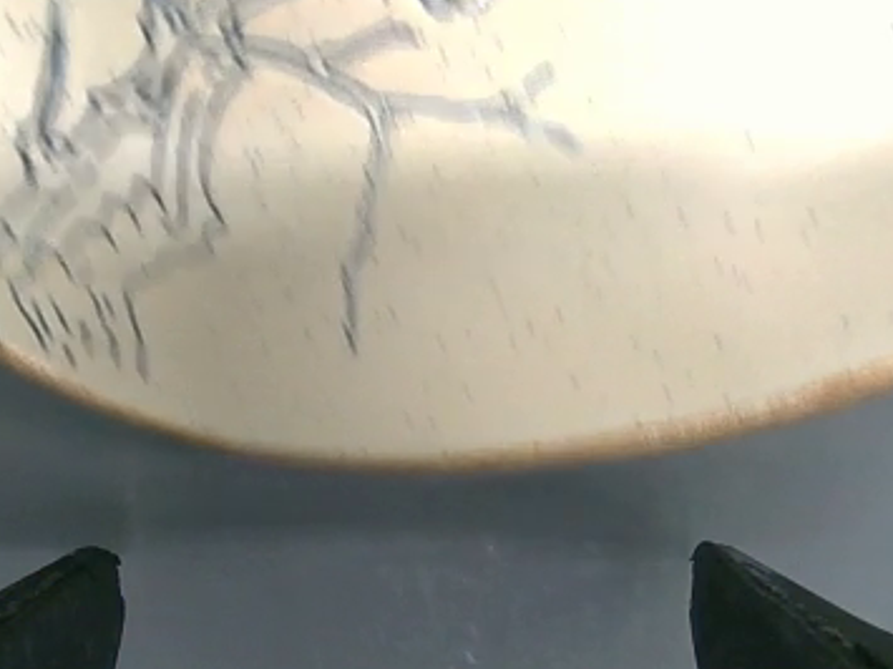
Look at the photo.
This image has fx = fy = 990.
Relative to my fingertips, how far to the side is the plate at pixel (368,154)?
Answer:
0.4 centimetres left
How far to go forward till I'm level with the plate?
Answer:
Around 2.2 centimetres
